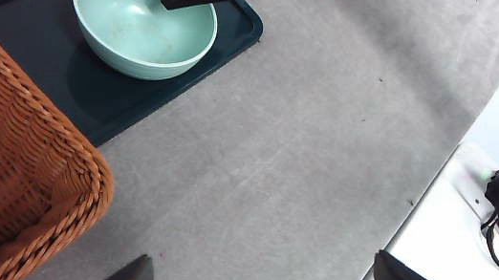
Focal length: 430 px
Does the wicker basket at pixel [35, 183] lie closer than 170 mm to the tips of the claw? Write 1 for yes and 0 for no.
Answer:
0
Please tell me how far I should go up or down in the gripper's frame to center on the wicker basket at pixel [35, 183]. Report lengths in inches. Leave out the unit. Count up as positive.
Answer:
-2.3
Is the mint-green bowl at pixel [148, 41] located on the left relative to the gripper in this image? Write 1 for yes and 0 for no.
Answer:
1
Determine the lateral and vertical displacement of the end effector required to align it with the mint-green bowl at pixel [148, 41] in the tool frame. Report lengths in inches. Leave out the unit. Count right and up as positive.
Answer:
-4.5, 1.2
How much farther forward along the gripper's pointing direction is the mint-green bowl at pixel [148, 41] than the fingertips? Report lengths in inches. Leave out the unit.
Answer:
13.1
